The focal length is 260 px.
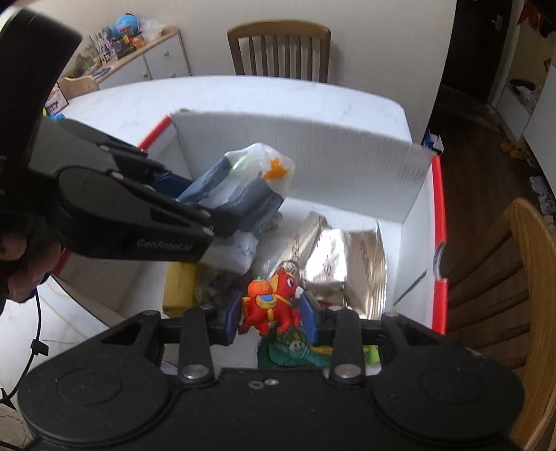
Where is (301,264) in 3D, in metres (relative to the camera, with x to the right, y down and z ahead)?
(0.022, 0.021, 0.203)

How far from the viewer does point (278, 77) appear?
3.406 ft

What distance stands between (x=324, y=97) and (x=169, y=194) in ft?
1.238

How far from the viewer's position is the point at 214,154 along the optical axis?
0.913 feet

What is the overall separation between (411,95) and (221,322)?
4.205ft

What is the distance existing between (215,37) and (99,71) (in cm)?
57.4

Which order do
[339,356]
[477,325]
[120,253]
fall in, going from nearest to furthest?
[339,356] < [120,253] < [477,325]

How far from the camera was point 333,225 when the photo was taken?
275 millimetres

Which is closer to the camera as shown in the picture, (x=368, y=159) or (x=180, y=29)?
(x=368, y=159)

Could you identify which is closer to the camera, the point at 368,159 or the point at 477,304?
the point at 368,159

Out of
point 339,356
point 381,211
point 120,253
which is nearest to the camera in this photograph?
point 339,356

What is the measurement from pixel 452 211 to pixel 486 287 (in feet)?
3.249

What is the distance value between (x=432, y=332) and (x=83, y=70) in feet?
4.352

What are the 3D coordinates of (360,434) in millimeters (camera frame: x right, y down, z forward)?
(17, 38, 37)

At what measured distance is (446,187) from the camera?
122.6cm

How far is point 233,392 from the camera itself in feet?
0.165

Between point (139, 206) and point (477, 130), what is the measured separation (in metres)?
2.473

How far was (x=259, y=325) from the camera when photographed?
134mm

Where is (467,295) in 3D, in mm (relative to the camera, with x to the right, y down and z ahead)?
(396, 118, 410)

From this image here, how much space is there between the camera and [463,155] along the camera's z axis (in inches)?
54.16

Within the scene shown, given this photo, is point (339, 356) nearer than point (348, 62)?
Yes

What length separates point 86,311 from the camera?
240mm

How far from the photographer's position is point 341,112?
399 millimetres
